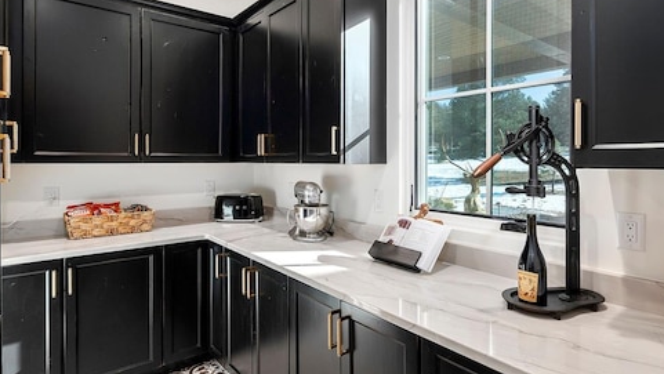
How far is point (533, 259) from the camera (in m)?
1.248
